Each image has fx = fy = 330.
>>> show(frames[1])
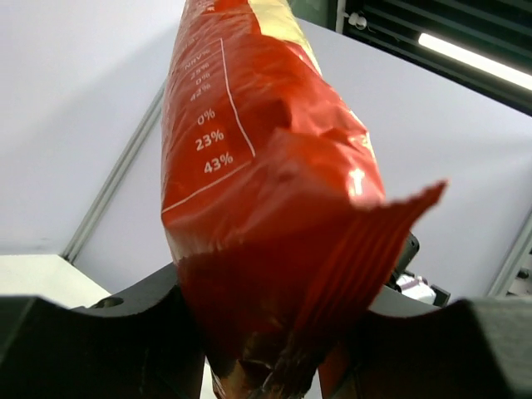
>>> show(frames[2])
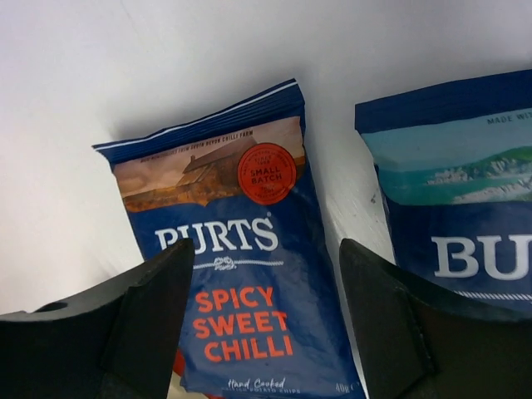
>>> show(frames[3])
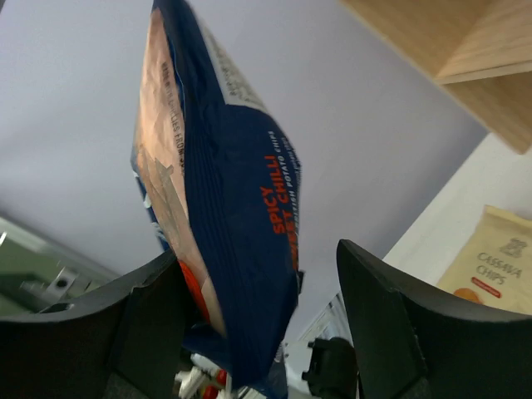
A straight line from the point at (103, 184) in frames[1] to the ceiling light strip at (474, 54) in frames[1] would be 256.3 centimeters long.
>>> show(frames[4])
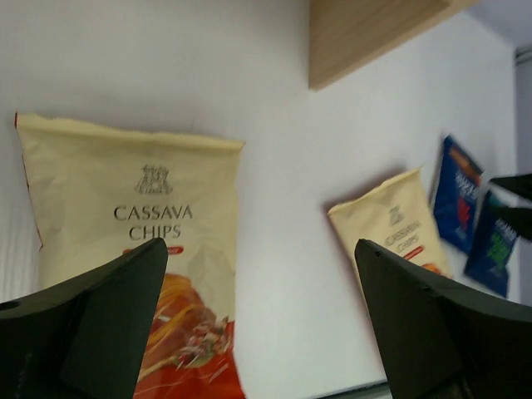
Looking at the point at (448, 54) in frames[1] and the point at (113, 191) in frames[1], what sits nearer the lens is the point at (113, 191) in frames[1].
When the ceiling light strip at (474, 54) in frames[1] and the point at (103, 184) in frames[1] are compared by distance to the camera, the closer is the point at (103, 184) in frames[1].
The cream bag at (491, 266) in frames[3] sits 42.3 centimeters from the camera.
